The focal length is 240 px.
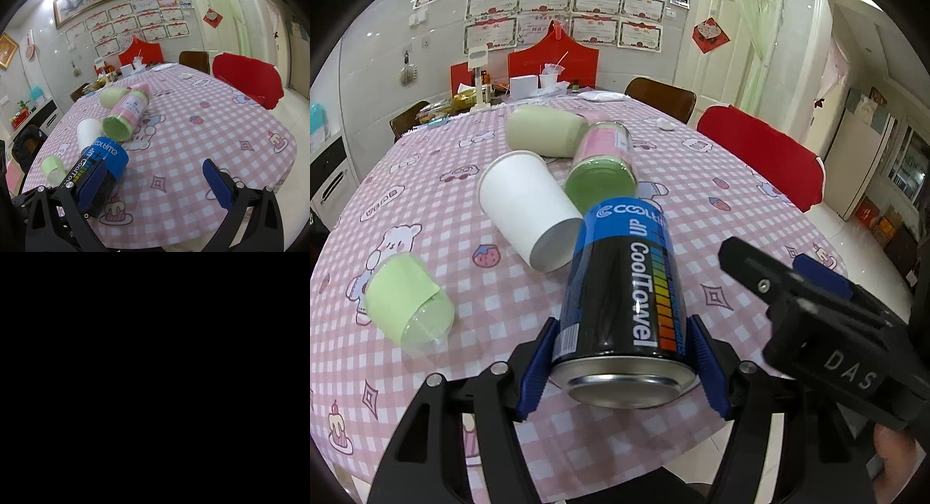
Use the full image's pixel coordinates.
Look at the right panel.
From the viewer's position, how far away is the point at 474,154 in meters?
0.321

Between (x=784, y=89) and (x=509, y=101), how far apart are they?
2.030 metres

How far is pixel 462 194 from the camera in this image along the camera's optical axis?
9.48 inches

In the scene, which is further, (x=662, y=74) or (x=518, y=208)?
(x=662, y=74)

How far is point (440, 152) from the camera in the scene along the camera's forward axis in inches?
12.97

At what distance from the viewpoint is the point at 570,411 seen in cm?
11.6

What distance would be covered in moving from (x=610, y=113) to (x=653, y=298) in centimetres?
57.6

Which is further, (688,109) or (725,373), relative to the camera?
(688,109)

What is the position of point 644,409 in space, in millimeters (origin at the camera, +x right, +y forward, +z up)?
(13, 122, -89)

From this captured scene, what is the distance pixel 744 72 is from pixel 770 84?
0.246 metres

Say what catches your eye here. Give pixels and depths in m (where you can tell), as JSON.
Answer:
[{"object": "small green cup", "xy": [409, 306]}, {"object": "red chair", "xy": [759, 159], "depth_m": 0.550}, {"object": "white paper cup", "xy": [526, 209], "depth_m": 0.151}, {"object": "pink checked tablecloth", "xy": [446, 233], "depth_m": 0.195}, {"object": "pale green cup", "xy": [543, 132], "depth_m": 0.271}]

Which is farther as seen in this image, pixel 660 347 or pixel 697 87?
pixel 697 87

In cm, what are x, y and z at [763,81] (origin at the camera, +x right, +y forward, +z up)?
(121.2, 134.3, 152.8)

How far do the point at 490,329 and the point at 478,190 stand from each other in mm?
113

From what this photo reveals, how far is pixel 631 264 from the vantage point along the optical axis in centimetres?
10.4

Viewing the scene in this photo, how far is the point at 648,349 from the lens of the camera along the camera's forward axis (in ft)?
0.259

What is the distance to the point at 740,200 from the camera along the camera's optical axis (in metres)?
0.303

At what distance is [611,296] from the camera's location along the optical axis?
0.305 feet
